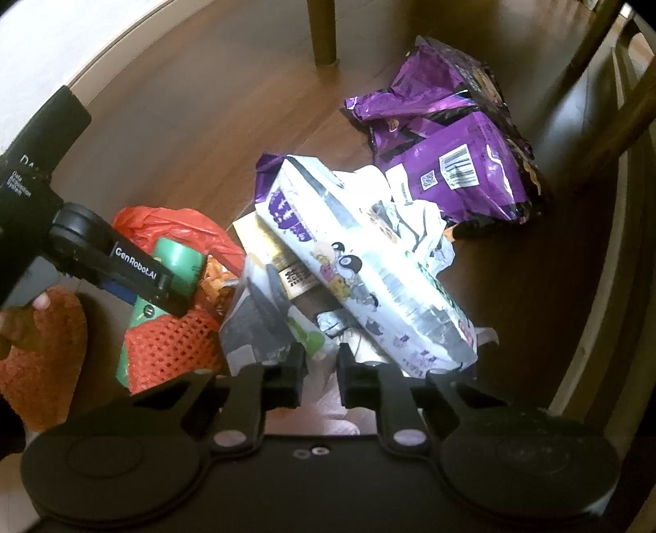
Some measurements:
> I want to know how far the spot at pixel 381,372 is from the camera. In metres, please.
0.093m
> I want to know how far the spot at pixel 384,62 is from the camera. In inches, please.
11.4in
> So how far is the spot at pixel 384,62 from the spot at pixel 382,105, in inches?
4.4in
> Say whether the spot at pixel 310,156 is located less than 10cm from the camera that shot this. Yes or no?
no
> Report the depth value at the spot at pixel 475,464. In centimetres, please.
4.4cm
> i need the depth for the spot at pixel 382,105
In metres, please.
0.242m
